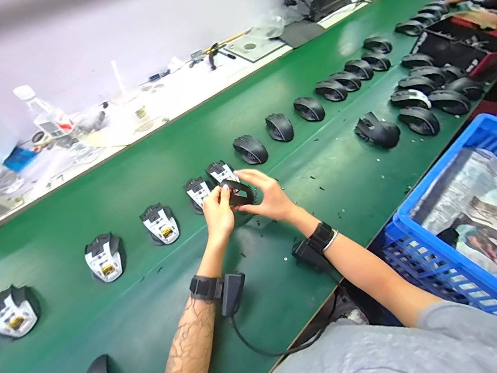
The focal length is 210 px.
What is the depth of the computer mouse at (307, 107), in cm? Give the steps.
Edge pixels: (294, 109), (323, 109)
Actual span ≈ 9.8 cm
Span in the image = 323 − 294 = 29 px
Depth = focal length × actual span / span in the image = 210 × 9.8 / 29 = 71.0 cm
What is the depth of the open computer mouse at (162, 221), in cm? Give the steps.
Edge pixels: (151, 205), (172, 243)
Actual span ≈ 10.8 cm
Span in the image = √((172 − 151)² + (243 − 205)²) = 43 px
Depth = focal length × actual span / span in the image = 210 × 10.8 / 43 = 52.7 cm
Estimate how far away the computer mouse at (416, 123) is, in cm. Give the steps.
Edge pixels: (398, 113), (440, 128)
Actual span ≈ 13.5 cm
Span in the image = √((440 − 398)² + (128 − 113)²) = 45 px
Depth = focal length × actual span / span in the image = 210 × 13.5 / 45 = 63.0 cm
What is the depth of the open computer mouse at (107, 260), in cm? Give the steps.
Edge pixels: (107, 232), (107, 283)
Actual span ≈ 11.5 cm
Span in the image = 283 − 232 = 51 px
Depth = focal length × actual span / span in the image = 210 × 11.5 / 51 = 47.4 cm
